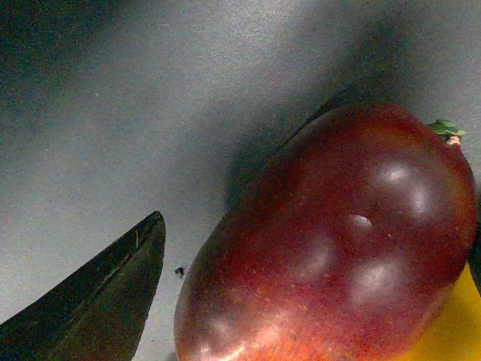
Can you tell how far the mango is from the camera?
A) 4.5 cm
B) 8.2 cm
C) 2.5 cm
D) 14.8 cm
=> B
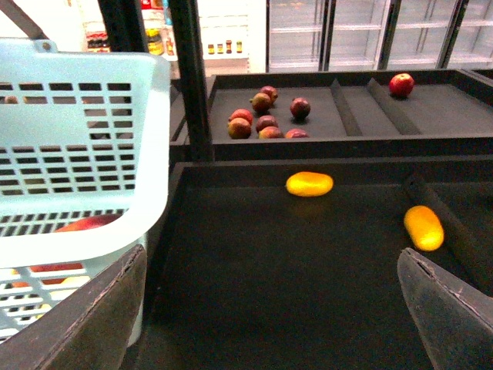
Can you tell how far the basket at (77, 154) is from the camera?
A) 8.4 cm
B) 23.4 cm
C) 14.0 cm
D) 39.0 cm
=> D
